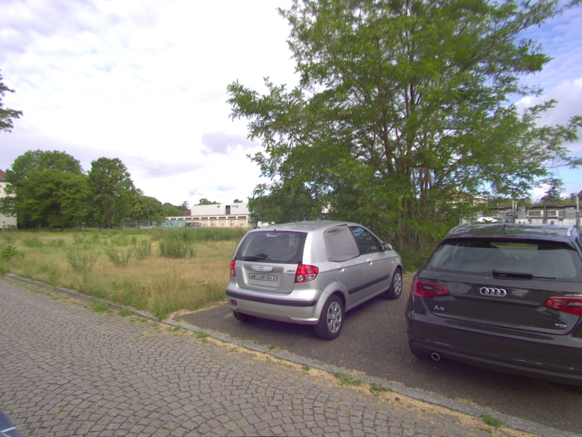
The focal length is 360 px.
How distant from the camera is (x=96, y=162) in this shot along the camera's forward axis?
53630 mm

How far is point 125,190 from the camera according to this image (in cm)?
5401

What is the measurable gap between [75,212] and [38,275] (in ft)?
188

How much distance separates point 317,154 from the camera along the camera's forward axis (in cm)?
876

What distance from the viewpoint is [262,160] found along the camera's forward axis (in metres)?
12.5

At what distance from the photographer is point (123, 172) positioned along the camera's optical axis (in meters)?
56.3

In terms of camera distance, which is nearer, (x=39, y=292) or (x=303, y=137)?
(x=39, y=292)

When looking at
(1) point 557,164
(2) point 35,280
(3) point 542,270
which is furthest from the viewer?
(1) point 557,164

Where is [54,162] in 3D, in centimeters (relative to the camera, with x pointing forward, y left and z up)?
(7461, 5074, 1176)

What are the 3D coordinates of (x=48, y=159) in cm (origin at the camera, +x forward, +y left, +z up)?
(7524, 5244, 1244)

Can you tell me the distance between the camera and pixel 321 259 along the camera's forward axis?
4585 millimetres

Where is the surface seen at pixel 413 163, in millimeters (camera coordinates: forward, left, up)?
(11265, -3683, 1616)

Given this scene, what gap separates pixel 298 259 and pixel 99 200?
192ft

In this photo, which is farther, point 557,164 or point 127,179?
point 127,179

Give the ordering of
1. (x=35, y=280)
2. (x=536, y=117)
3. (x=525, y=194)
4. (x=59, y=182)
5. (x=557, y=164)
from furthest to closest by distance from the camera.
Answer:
(x=59, y=182) → (x=557, y=164) → (x=525, y=194) → (x=35, y=280) → (x=536, y=117)

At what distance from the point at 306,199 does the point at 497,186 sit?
6.19 m

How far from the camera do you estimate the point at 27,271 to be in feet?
33.1

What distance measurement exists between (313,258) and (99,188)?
2347 inches

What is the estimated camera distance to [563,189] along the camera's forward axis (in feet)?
44.6

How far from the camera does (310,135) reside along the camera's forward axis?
10.0m

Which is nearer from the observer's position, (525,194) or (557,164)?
(525,194)

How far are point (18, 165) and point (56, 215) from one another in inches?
966

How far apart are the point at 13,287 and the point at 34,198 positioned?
6425cm
